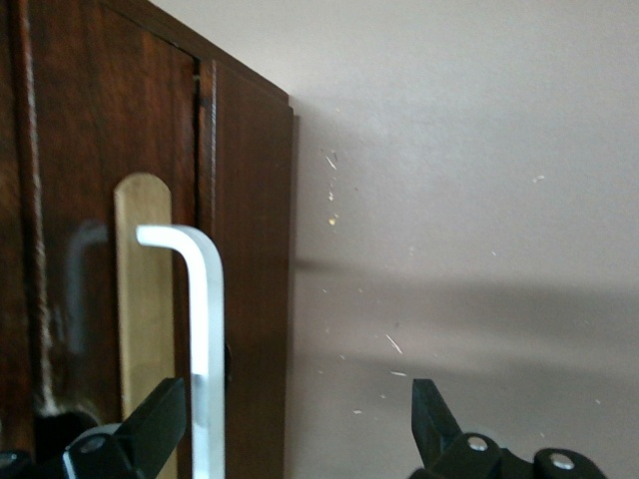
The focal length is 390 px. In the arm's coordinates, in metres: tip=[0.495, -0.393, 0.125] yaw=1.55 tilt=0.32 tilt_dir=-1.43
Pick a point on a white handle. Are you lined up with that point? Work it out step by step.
White handle: at (187, 239)
Going straight down, the gripper lands at: (364, 302)
Offset right in the picture ≈ -0.035 m
Offset up in the picture ≈ 0.066 m
Picture right, in the arm's axes = (cos(yaw), sin(yaw)) = (cos(1.55), sin(1.55)) = (0.021, 1.000)
Picture up, in the arm's axes = (-sin(yaw), cos(yaw)) = (-1.000, 0.021)
Move = offset right × picture right + offset up × picture up = -0.035 × (0.021, 1.000) + 0.066 × (-1.000, 0.021) = (-0.067, -0.034) m
Goal = tip + move = (0.495, -0.393) + (-0.067, -0.034) = (0.428, -0.427) m
Length of the move = √((-0.067)² + (-0.034)²) = 0.075 m
Lined up (within 0.02 m)? 0.075 ≥ 0.02, so no
